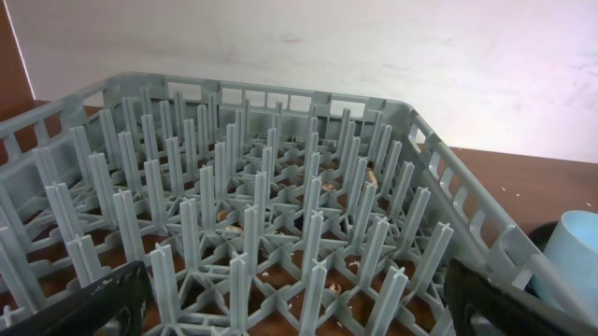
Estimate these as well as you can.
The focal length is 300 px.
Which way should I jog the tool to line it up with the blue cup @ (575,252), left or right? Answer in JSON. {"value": "right"}
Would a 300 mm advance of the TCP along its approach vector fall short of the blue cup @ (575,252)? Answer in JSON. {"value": false}
